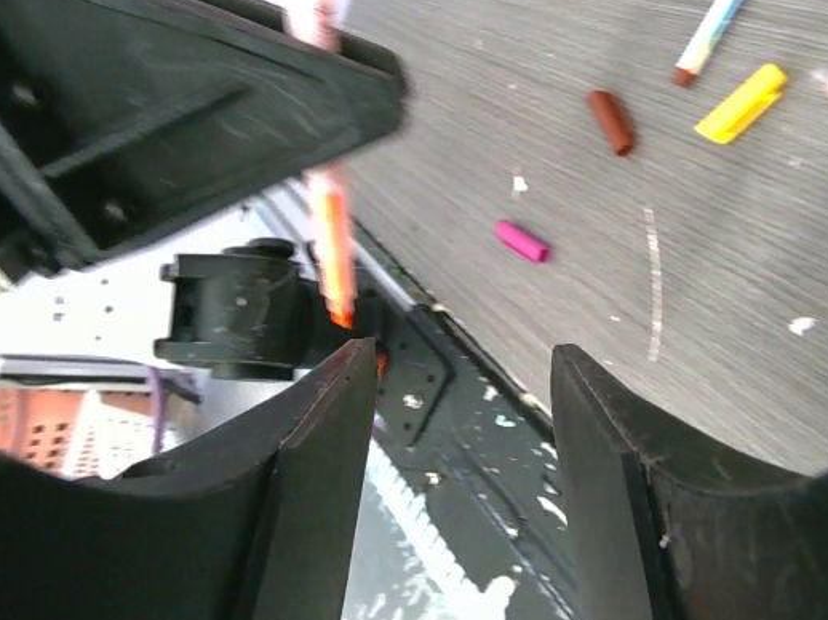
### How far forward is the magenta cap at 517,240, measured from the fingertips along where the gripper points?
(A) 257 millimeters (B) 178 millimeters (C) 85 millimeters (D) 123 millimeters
B

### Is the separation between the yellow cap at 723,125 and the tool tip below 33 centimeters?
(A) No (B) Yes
B

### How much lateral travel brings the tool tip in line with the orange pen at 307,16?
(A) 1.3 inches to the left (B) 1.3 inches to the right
A

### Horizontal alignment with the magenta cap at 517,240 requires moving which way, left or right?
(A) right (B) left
A

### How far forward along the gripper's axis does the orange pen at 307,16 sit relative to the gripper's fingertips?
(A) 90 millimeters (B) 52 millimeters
B

